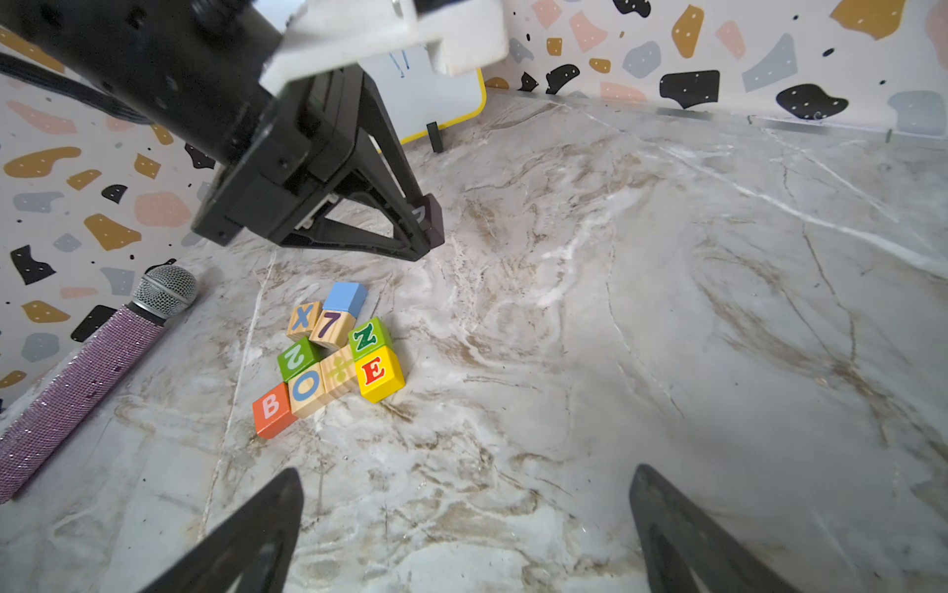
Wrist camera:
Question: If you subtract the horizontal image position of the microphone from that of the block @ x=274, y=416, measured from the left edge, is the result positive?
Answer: Yes.

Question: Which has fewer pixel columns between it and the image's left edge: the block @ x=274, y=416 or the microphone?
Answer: The microphone.

